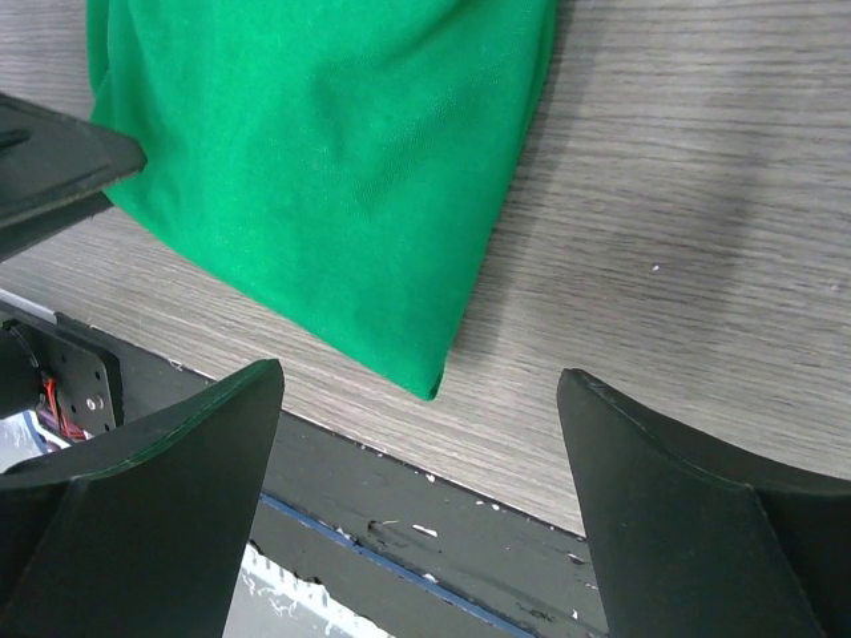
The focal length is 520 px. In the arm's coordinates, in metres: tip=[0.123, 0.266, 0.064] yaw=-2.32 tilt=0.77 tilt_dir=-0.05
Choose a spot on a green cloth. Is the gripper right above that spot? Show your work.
Green cloth: pixel (333, 142)
Where the gripper would land: (493, 331)
Error right in the picture ≈ -0.043 m
Error up in the picture ≈ 0.065 m
Picture right, in the arm's axes = (cos(yaw), sin(yaw)) = (cos(-2.32), sin(-2.32)) = (-0.681, -0.732)
Picture up, in the arm's axes = (-sin(yaw), cos(yaw)) = (0.732, -0.681)
Move = error right × picture right + error up × picture up = -0.043 × (-0.681, -0.732) + 0.065 × (0.732, -0.681) = (0.077, -0.013) m
Target = tip + move = (0.123, 0.266) + (0.077, -0.013) = (0.200, 0.253) m
Distance to move = √(0.077² + (-0.013)²) = 0.078 m
Lined up (within 0.02 m)? 0.078 ≥ 0.02, so no
